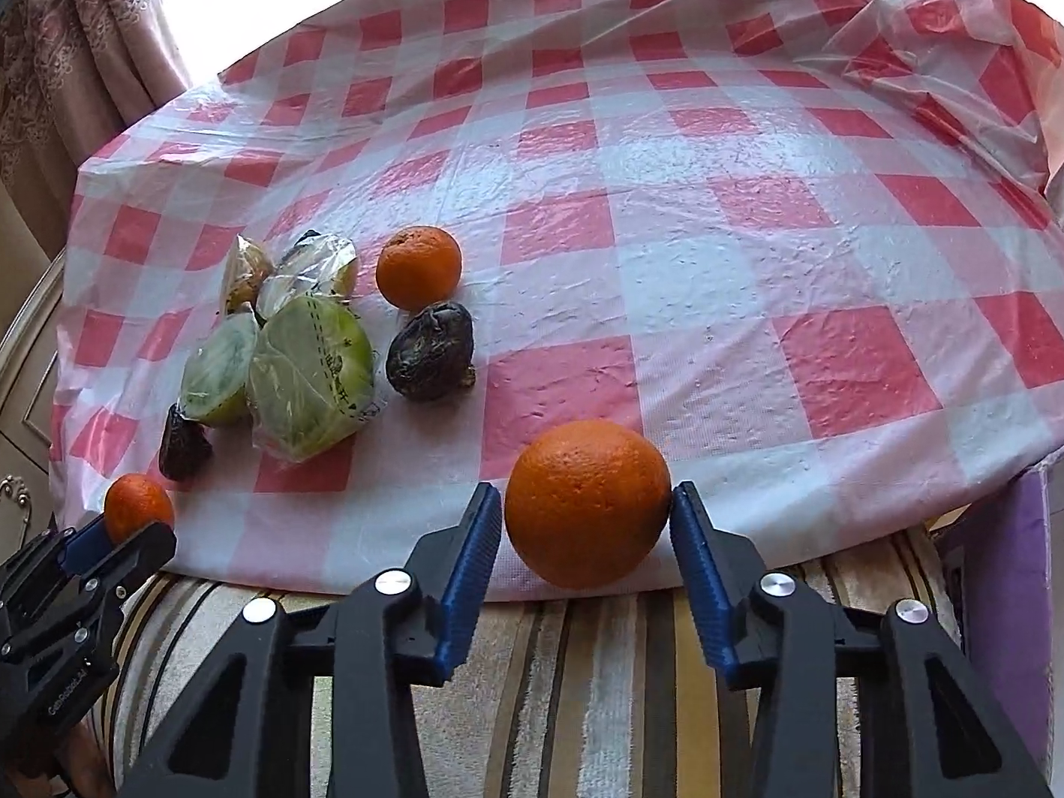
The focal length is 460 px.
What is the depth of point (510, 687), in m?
0.103
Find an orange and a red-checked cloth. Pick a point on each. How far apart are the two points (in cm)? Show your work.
Orange: pixel (587, 492), depth ≈ 10.2 cm
Red-checked cloth: pixel (733, 180), depth ≈ 23.1 cm
Difference in the image plane ≈ 16.0 cm
Depth difference = 23.1 - 10.2 = 12.9 cm
Straight-line distance = √(difference in the image plane² + depth difference²) = √(16.0² + 12.9²) = 20.6 cm
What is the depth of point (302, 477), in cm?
16.2
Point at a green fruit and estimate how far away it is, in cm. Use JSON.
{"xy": [216, 370], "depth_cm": 16.6}
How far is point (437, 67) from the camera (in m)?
0.415
